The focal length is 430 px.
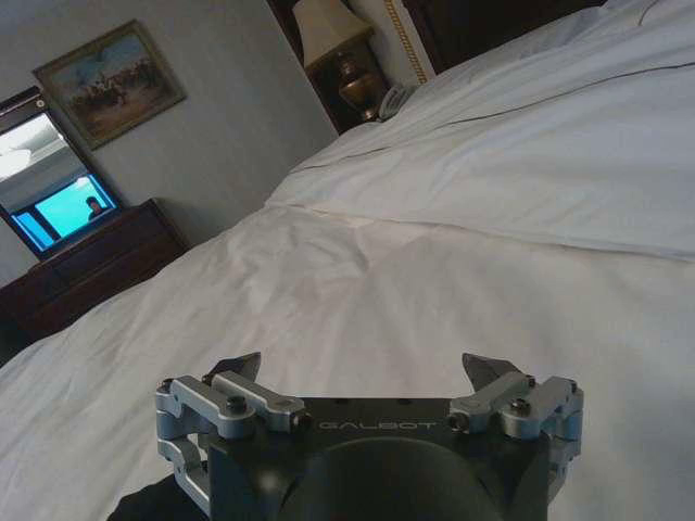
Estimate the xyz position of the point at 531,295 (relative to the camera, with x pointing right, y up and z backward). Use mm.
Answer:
(154, -26, -345)

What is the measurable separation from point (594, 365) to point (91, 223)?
135.19 inches

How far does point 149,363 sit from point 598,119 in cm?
67.0

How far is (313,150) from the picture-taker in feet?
11.543

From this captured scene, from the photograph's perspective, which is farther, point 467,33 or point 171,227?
point 171,227

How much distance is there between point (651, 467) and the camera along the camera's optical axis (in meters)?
0.202

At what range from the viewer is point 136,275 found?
2802 millimetres

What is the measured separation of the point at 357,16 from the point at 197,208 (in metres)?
1.832

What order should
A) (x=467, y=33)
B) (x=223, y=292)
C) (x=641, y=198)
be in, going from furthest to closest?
(x=467, y=33) → (x=223, y=292) → (x=641, y=198)

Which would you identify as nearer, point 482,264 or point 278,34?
point 482,264

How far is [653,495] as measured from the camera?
0.193 metres

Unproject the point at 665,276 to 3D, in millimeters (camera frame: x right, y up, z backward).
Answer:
(218, -9, -285)

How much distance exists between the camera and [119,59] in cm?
297.2

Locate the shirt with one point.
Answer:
[142, 505]

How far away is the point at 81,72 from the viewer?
2.905m

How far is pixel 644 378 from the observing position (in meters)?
0.238

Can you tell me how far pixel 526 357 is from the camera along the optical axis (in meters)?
0.297

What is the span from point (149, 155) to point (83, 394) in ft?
9.291
